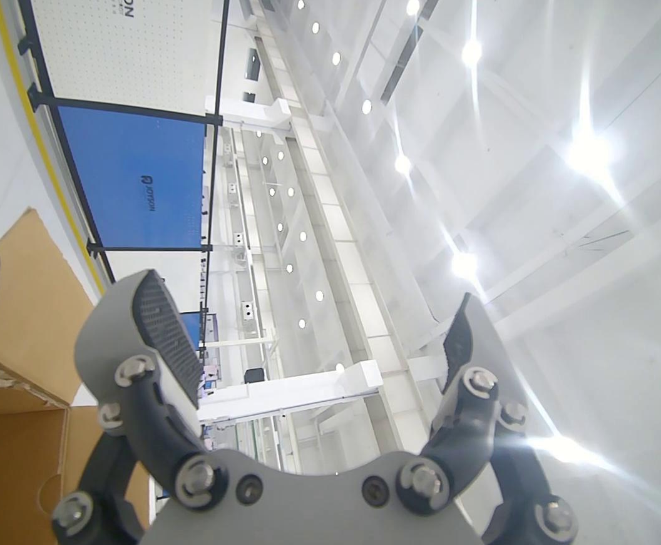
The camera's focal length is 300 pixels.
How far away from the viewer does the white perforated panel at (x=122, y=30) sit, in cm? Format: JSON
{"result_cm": 154.5}
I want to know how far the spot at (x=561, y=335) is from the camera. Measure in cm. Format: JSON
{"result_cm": 348.3}
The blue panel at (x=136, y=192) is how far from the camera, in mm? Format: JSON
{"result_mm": 2315}
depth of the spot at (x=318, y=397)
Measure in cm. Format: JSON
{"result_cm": 501.0}
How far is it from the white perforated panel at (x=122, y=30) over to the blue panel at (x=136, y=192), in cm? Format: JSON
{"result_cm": 112.6}
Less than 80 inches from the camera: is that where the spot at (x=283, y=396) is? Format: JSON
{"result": false}
